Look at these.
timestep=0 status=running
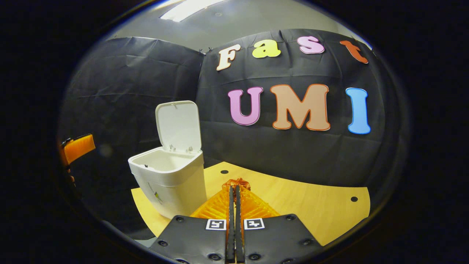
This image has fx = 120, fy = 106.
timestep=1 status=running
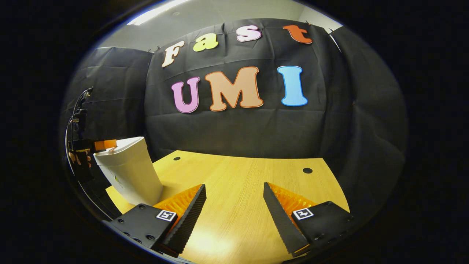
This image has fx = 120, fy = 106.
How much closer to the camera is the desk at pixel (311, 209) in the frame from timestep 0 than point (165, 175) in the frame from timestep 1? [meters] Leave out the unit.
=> 0.248
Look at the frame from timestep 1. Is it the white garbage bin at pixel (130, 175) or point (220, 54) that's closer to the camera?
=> white garbage bin at pixel (130, 175)
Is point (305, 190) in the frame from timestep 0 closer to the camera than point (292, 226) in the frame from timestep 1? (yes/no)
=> No.
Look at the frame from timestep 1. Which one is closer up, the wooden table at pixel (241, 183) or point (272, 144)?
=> wooden table at pixel (241, 183)
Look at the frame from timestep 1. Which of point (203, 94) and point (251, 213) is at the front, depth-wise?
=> point (251, 213)
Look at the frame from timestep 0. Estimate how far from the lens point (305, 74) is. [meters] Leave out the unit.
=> 0.516
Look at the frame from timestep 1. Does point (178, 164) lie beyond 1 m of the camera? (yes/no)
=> No.
